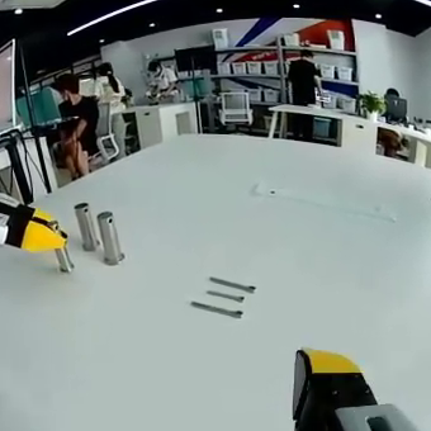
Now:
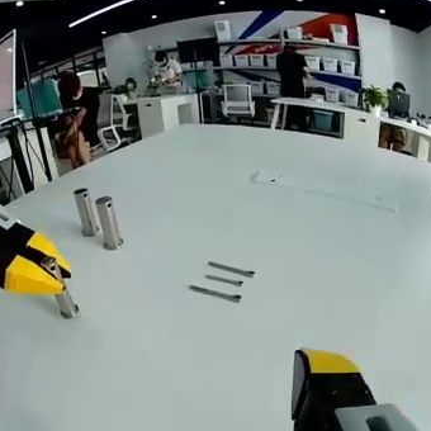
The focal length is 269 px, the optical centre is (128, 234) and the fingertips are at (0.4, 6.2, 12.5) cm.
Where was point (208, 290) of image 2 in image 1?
[209, 306]
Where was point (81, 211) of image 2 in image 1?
[82, 225]
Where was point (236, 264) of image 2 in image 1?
[237, 279]
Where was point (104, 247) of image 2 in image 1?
[105, 262]
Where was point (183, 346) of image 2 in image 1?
[184, 362]
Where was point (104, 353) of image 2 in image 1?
[106, 366]
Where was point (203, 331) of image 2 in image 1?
[205, 347]
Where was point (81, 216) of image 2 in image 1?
[82, 230]
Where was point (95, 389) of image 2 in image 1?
[97, 401]
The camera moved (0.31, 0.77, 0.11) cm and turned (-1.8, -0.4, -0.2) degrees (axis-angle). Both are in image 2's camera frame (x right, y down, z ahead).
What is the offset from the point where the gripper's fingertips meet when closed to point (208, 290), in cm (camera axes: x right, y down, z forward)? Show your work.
In image 1: (209, 306)
Lens distortion: small
Without the rotation = (209, 306) rotated by (1.8, 0.4, 0.2) degrees = (210, 297)
Shift in y = 297 − 290 = 7 px, too small to triangulate
Depth ≈ 24.9 cm
Right of the camera ≈ 7.7 cm
Down from the camera ≈ 5.4 cm
From the fingertips = (right, down, depth) − fingertips = (7.7, 5.4, 24.9) − (0.4, 6.2, 12.5) = (7.3, -0.8, 12.4) cm
If I closed now, would that point be between the fingertips? no
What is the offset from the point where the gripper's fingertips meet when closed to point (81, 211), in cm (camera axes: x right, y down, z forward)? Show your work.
In image 1: (82, 225)
Lens distortion: small
Without the rotation = (82, 225) rotated by (1.8, 0.4, 0.2) degrees = (84, 216)
Shift in y = 216 − 211 = 5 px, too small to triangulate
Depth ≈ 36.2 cm
Right of the camera = (x − centre x) × depth / focal length = (81 − 128) × 36.2 / 269 = -6.3 cm
Down from the camera = (y − centre y) × depth / focal length = (211 − 234) × 36.2 / 269 = -3.1 cm
From the fingertips = (right, down, depth) − fingertips = (-6.3, -3.1, 36.2) − (0.4, 6.2, 12.5) = (-6.7, -9.3, 23.7) cm
If I closed now, would that point be between the fingertips? no
